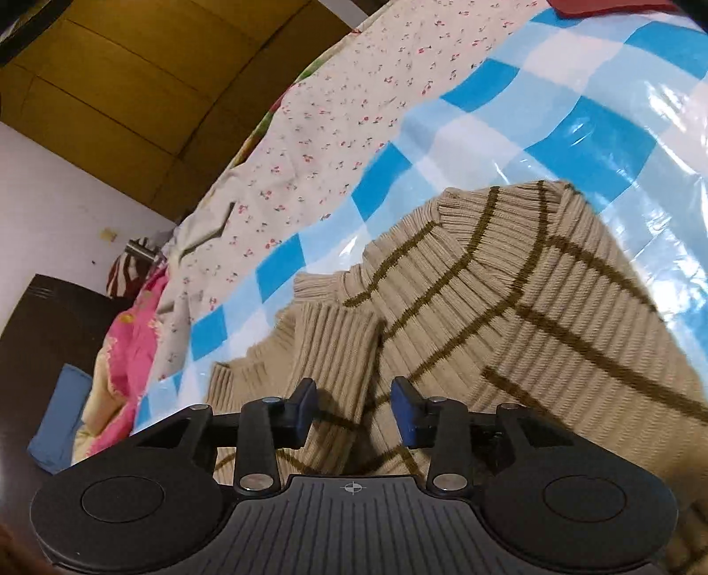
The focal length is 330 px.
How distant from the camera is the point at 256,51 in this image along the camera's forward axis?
1.314m

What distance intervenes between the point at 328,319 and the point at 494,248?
9.4 cm

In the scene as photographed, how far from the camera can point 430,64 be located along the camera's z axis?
0.270 meters

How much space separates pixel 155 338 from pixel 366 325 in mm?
641

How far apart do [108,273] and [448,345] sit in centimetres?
176.4

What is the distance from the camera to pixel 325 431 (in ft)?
0.502

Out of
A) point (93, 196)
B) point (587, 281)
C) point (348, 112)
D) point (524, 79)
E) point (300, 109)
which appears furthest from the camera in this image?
point (93, 196)

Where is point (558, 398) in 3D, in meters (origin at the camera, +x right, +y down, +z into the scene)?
(0.068, 0.031, 0.092)

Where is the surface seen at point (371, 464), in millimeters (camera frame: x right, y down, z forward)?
(8, 77, 147)

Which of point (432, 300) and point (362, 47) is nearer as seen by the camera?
point (432, 300)

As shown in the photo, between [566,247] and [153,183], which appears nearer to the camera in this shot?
[566,247]

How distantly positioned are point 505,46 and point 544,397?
244 millimetres

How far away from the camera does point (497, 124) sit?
0.537 feet

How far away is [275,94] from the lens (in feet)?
5.006

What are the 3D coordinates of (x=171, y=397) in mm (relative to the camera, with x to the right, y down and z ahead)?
(-239, 118, 366)

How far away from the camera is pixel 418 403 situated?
4.02 inches

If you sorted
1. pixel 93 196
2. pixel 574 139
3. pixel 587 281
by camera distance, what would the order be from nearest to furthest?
1. pixel 587 281
2. pixel 574 139
3. pixel 93 196

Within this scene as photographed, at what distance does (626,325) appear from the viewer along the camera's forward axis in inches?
3.33

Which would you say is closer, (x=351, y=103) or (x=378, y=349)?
(x=378, y=349)

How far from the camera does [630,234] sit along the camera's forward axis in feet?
0.327

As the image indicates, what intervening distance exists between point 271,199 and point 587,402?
370mm

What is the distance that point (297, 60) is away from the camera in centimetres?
140.9

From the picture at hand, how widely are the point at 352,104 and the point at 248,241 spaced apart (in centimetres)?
24.4
